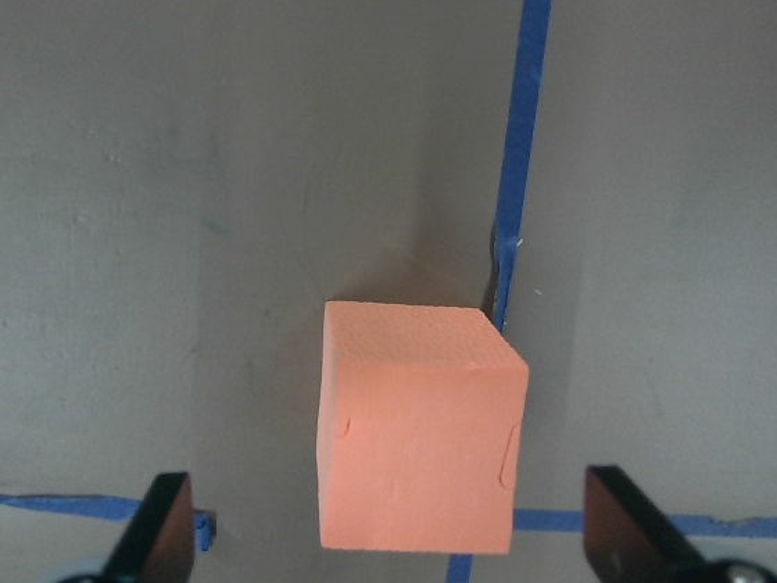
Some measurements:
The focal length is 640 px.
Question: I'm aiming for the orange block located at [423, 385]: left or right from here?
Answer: Right, as far as I can tell.

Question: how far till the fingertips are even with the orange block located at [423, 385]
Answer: About 32 mm, forward only.

